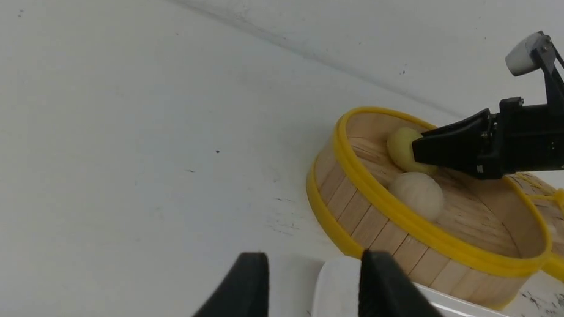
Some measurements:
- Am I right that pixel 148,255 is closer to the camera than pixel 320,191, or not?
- Yes.
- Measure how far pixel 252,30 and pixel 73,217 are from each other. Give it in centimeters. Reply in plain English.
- About 49.8 centimeters apart.
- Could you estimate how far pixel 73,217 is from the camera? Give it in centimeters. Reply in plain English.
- It's 36.6 centimeters away.
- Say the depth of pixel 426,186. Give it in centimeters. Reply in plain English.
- Somewhere near 49.1 centimeters.
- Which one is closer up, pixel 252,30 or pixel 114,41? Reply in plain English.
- Pixel 114,41 is closer to the camera.
